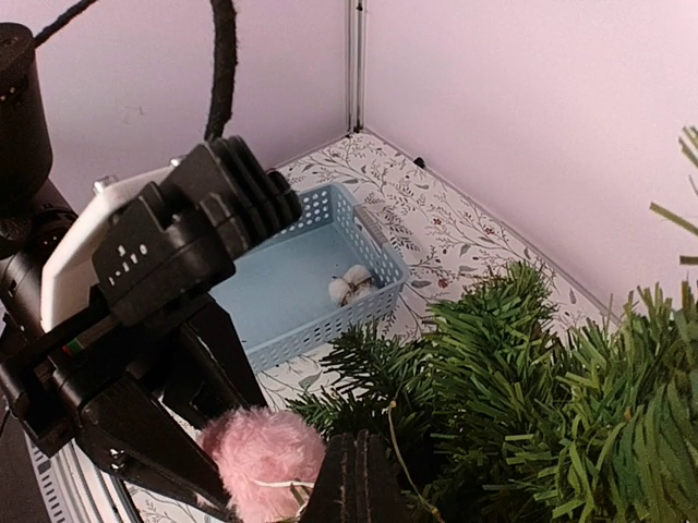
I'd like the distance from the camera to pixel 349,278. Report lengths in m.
0.516 meters
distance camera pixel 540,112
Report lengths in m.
0.470 meters
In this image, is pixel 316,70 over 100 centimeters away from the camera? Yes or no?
no
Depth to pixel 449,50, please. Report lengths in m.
0.534 meters
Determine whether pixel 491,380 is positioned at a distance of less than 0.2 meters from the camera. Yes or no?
yes
